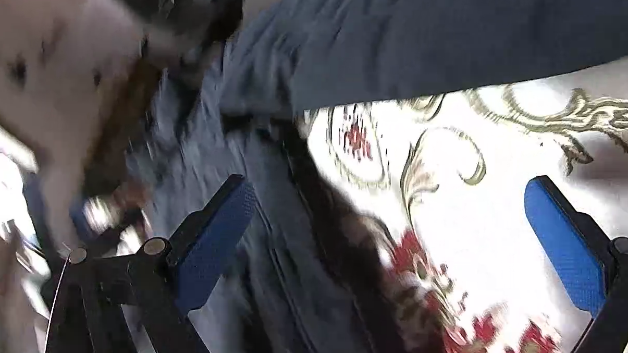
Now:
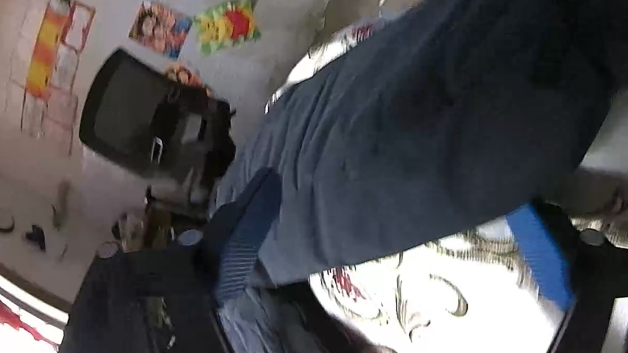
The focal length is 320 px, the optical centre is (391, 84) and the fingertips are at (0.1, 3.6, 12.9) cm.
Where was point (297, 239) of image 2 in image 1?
[349, 65]
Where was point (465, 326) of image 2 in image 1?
[475, 197]
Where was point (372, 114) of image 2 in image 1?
out of view
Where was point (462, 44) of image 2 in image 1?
out of view
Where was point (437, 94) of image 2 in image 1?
out of view
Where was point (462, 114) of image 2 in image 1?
out of view
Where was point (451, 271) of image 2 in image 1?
[480, 133]
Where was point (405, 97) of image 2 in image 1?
out of view
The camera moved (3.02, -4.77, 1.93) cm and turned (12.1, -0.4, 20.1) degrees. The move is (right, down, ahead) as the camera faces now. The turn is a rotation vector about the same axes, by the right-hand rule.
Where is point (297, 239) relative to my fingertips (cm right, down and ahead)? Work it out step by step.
Match in image 1: (349, 65)
Lens distortion: too large to triangulate
Estimated depth ≈ 15.3 cm
Right of the camera ≈ -5.1 cm
Down from the camera ≈ 8.3 cm
From the fingertips = (right, down, depth) − fingertips = (-5.1, 8.3, 15.3) − (0.1, 3.6, 12.9) = (-5.2, 4.7, 2.4) cm
Between the fingers? no
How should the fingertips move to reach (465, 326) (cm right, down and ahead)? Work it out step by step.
Match in image 1: (475, 197)
Lens distortion: too large to triangulate
Estimated depth ≈ 11.4 cm
Right of the camera ≈ 3.4 cm
Down from the camera ≈ 11.2 cm
From the fingertips = (right, down, depth) − fingertips = (3.4, 11.2, 11.4) − (0.1, 3.6, 12.9) = (3.3, 7.6, -1.5) cm
Between the fingers? no
